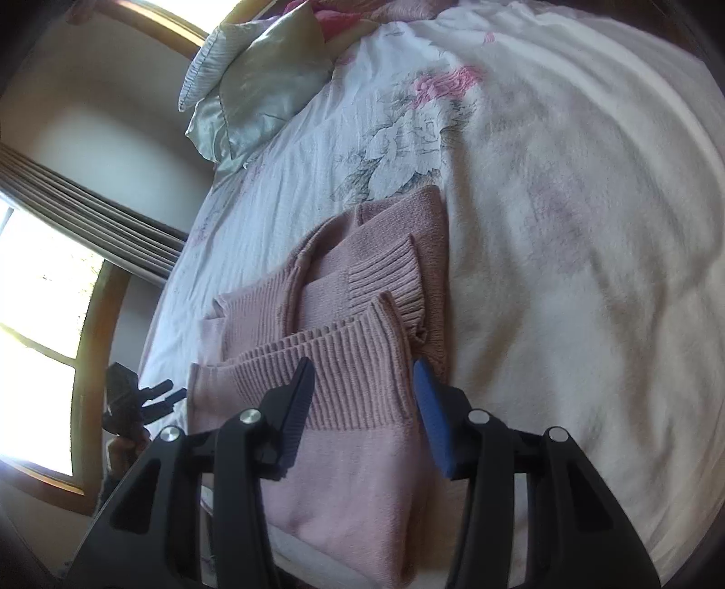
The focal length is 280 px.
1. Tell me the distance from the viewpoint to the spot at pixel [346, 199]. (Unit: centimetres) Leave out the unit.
33.4
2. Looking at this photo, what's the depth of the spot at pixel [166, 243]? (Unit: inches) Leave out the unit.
51.2
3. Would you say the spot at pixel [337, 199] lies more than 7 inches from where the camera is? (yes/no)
yes
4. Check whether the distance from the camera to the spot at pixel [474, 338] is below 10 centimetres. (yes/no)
no
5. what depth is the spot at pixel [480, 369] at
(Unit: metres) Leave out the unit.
0.168
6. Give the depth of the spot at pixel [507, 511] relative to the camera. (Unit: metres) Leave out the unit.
0.042
